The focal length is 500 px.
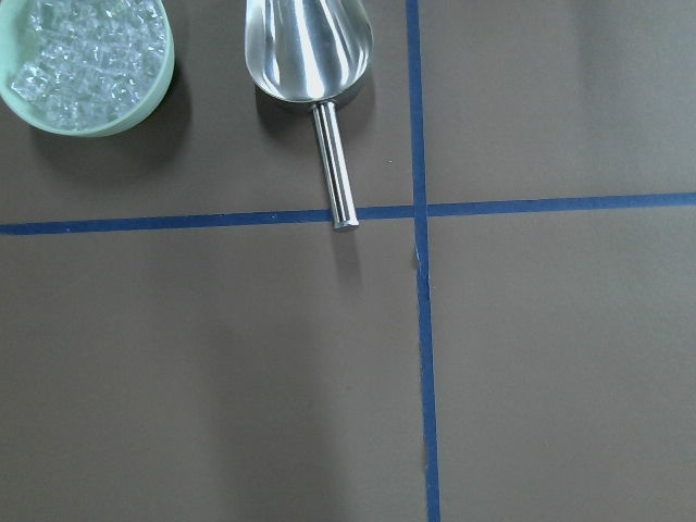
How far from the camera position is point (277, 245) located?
15.51 inches

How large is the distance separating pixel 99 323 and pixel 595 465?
1.302 ft

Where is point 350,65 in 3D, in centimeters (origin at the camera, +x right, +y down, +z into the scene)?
(0.1, -14.0, 36.3)

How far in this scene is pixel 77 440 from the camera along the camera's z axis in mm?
394

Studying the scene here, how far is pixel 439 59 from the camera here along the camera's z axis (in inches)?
15.52

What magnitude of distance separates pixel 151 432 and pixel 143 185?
0.638 ft

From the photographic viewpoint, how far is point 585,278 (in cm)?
38.3

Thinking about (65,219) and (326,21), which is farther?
(65,219)

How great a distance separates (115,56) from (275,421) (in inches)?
11.72

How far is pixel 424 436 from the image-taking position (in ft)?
1.26

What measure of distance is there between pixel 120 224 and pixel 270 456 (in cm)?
21.7

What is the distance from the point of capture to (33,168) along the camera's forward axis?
404 mm

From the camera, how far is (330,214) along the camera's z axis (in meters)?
0.39

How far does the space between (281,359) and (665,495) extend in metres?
0.31

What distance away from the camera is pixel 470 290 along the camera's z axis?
15.20 inches

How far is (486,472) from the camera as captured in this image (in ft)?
1.25

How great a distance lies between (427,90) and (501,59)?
6.2cm

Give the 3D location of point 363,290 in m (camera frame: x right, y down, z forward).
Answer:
(0.011, 0.024, 0.390)

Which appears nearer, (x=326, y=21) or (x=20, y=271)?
(x=326, y=21)

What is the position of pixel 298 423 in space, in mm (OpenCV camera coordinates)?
(-39, 127, 388)
